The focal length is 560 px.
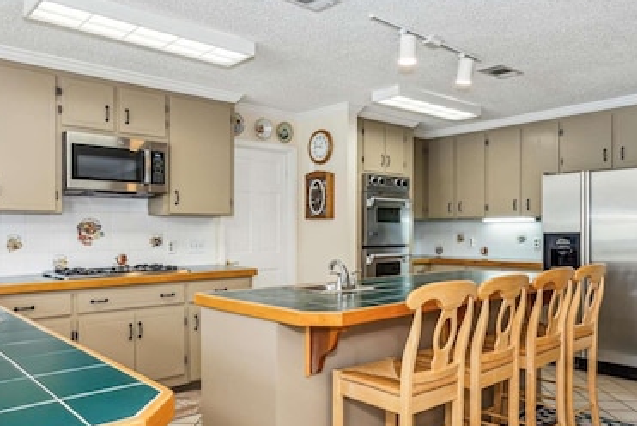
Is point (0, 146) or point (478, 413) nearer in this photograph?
point (478, 413)

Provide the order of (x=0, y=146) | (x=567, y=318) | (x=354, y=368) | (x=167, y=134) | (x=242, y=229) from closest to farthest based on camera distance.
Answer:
(x=354, y=368), (x=567, y=318), (x=0, y=146), (x=167, y=134), (x=242, y=229)

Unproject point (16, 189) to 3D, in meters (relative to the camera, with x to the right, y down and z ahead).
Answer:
(-1.98, -0.15, 3.61)

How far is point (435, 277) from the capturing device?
3537 millimetres

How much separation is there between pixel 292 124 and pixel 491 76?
80.0 inches

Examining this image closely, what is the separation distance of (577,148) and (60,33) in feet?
14.3

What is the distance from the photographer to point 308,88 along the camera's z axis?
453 centimetres

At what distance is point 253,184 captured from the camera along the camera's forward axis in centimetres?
522

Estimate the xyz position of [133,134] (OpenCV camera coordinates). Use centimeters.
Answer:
(-139, -58, 415)

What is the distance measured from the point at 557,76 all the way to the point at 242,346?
10.6 feet

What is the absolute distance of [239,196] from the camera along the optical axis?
5.12 m

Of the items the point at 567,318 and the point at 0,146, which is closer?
the point at 567,318

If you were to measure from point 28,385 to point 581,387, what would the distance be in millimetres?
3882

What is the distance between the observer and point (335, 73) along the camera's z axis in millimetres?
4073

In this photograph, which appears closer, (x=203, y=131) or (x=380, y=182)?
(x=203, y=131)

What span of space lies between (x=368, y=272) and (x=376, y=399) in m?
3.09

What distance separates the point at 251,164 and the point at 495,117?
251 cm

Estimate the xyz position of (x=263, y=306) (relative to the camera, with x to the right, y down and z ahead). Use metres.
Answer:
(-0.22, 0.38, 2.21)

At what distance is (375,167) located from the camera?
5.44m

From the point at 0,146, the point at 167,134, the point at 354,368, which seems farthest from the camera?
the point at 167,134

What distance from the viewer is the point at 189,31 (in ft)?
10.2

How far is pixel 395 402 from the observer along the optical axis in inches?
81.6

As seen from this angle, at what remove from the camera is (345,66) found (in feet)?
12.8
